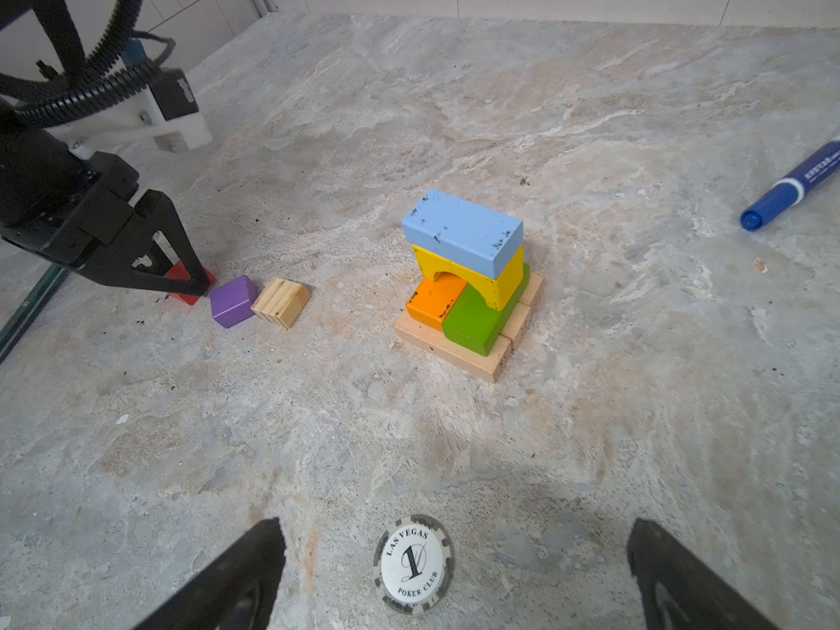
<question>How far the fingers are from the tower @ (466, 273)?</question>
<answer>131 mm</answer>
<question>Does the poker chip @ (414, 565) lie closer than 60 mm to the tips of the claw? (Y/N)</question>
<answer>N</answer>
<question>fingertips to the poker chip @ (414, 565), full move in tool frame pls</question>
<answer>left: 17 mm / down: 86 mm / forward: 49 mm</answer>
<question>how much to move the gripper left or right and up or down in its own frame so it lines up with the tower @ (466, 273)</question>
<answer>right: 10 mm / up: 30 mm</answer>
